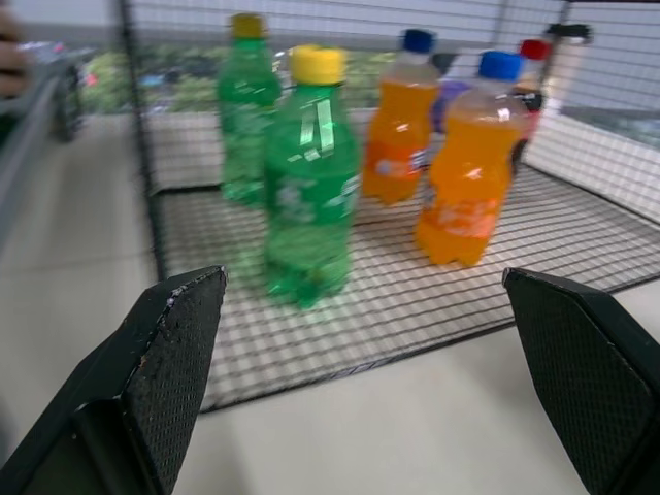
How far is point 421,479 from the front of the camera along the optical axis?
0.582 ft

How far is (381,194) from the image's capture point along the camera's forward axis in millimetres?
401

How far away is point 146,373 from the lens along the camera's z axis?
0.200 ft

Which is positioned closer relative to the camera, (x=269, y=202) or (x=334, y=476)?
(x=334, y=476)

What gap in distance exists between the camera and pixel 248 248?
326mm

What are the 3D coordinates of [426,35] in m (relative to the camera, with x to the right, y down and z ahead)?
(0.079, -0.179, 0.335)

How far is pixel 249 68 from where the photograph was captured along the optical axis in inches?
13.13

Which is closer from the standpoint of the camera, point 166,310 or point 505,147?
point 166,310

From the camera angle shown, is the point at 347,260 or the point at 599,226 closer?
the point at 347,260

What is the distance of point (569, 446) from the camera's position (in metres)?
0.075

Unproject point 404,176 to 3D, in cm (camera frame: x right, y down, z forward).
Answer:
(7.0, -6.9, 38.3)

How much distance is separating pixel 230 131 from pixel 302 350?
0.686ft

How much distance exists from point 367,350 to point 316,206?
0.090 metres

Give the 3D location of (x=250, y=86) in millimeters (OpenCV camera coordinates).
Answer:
(-67, -135, 333)

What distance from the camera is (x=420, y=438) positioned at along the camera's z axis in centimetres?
19.5

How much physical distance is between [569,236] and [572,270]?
0.064 m

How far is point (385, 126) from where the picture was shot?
1.202 feet

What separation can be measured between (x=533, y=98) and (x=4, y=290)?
472mm

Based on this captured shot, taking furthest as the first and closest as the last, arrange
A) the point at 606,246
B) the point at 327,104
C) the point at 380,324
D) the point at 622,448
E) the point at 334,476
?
the point at 606,246 → the point at 380,324 → the point at 327,104 → the point at 334,476 → the point at 622,448

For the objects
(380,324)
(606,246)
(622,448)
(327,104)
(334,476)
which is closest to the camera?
(622,448)

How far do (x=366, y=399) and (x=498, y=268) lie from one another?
0.600ft

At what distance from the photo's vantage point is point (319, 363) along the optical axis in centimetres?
23.0

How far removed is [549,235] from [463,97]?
0.183 metres
